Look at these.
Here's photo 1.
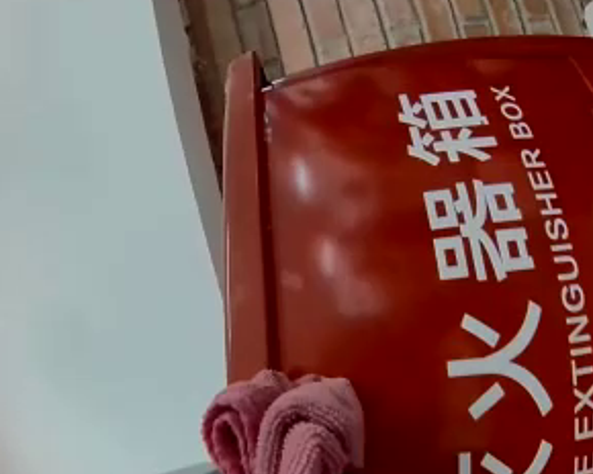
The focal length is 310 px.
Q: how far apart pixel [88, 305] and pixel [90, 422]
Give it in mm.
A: 339 millimetres.
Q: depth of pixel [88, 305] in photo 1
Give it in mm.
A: 503 millimetres.
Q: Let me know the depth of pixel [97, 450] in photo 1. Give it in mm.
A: 588 millimetres.
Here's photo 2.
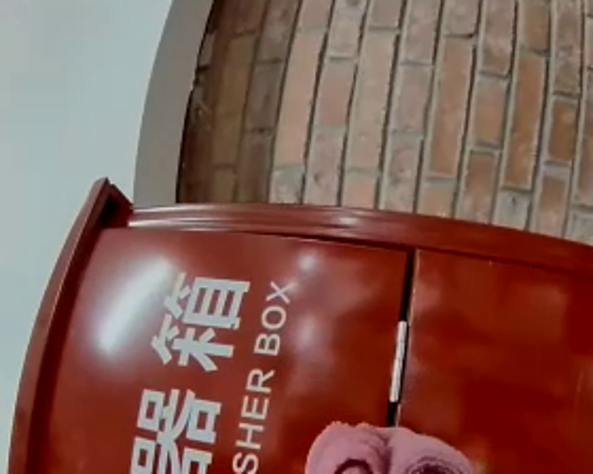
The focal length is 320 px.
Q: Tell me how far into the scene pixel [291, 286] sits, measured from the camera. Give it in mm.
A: 156 millimetres.
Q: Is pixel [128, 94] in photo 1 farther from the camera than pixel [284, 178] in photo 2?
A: No.
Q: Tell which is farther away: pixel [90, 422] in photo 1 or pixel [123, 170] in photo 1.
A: Pixel [90, 422] in photo 1.
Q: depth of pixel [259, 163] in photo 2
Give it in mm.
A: 568 millimetres.
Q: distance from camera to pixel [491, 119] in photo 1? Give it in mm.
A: 147 millimetres.
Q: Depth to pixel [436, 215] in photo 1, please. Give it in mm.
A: 135 millimetres.
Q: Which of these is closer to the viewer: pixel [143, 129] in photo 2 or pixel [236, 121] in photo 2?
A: Pixel [143, 129] in photo 2.
